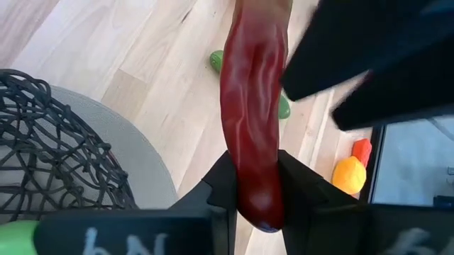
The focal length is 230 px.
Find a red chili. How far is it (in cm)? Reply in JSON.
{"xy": [255, 106], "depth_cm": 9.7}
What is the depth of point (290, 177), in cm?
7.9
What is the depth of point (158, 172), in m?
0.313
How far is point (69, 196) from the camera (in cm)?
26.2
